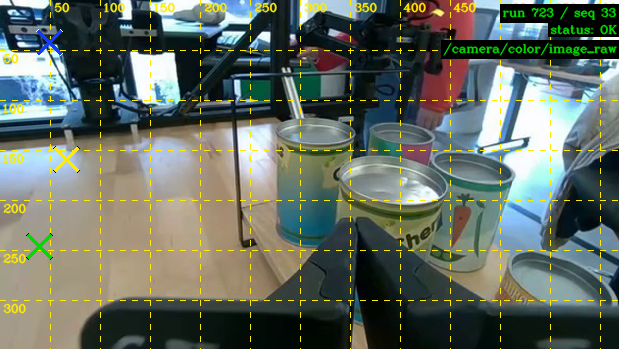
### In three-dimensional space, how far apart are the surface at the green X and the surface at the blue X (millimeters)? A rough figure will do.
approximately 300 millimeters

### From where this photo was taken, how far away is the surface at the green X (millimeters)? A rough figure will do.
approximately 365 millimeters

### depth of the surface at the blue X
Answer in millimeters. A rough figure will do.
approximately 488 millimeters

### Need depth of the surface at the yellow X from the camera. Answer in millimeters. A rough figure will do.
approximately 560 millimeters

